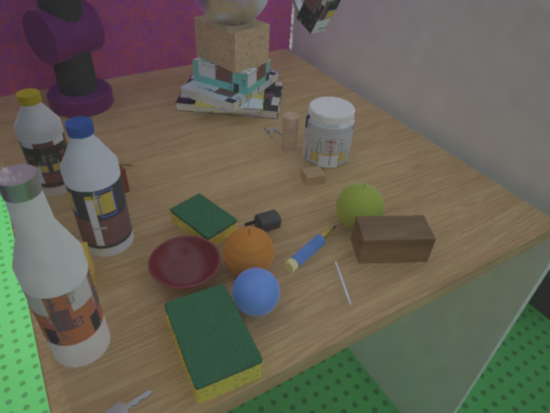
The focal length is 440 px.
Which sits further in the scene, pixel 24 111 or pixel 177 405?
pixel 24 111

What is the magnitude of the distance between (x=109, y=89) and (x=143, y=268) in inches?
19.21

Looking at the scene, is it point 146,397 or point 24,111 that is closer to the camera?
point 146,397

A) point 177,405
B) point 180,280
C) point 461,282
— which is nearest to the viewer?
point 177,405

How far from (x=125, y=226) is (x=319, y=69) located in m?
0.760

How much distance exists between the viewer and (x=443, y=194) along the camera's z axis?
29.30 inches

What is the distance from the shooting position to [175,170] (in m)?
0.761

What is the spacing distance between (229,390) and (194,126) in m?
0.561

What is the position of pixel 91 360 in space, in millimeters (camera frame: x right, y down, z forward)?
(-198, 166, 477)

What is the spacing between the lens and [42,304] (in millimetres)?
406

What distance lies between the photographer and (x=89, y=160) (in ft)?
1.691

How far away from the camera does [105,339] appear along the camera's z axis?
48.5 centimetres

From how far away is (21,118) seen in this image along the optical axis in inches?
24.51

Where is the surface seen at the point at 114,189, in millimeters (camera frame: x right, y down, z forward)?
(-199, -21, 550)

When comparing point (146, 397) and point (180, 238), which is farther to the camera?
point (180, 238)

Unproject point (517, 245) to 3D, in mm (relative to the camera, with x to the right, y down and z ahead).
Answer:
(360, 58, 657)

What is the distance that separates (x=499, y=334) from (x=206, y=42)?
32.91 inches

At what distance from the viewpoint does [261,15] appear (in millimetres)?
1141

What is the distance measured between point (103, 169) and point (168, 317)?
0.624 ft

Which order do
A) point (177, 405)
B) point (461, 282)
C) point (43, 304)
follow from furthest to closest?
point (461, 282) → point (177, 405) → point (43, 304)

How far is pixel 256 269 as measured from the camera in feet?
1.711

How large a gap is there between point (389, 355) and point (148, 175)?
2.958 feet

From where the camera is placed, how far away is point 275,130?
87.7cm
